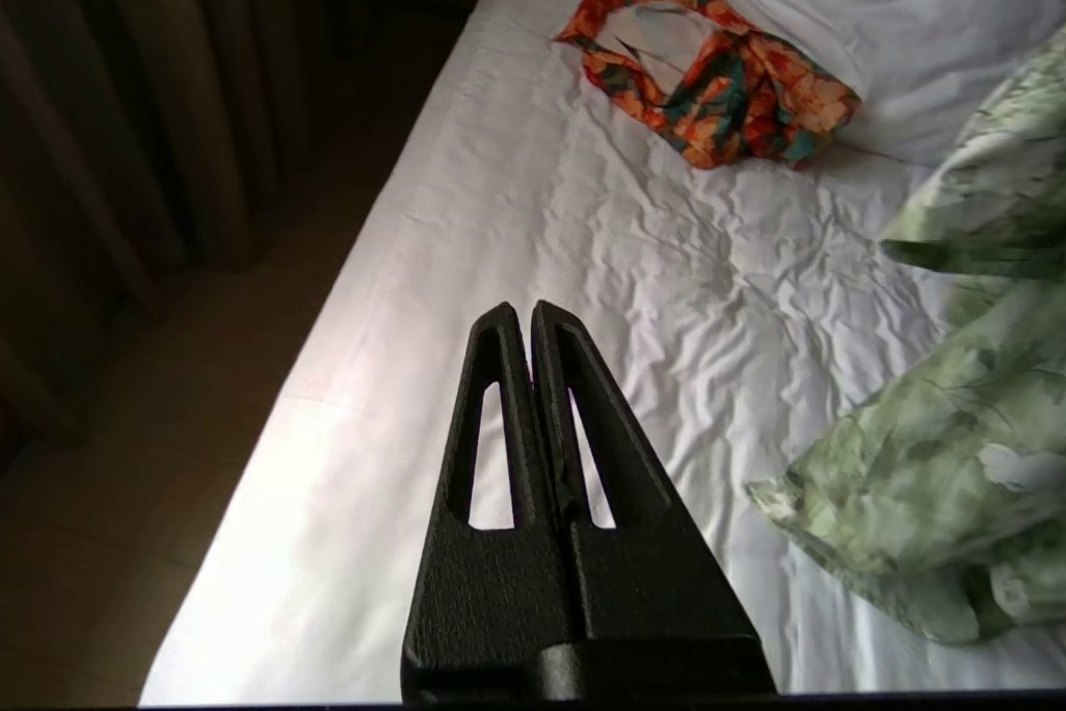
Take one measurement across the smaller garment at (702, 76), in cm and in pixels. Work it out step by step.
Physical size ≈ 19.7 cm
Opposite edges: (659, 134), (744, 20)
Size in pixels = sqrt((744 - 659)^2 + (134 - 20)^2) = 142 px
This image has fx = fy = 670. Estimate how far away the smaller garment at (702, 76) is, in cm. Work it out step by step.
Depth = focal length * physical size / size in pixels = 670 * 19.7 / 142 = 93.0 cm
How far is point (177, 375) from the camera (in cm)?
141.5
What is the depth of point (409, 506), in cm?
65.9
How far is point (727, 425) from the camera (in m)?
0.74
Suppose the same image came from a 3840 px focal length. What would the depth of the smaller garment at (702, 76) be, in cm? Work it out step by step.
Depth = focal length * physical size / size in pixels = 3840 * 19.7 / 142 = 532.7 cm
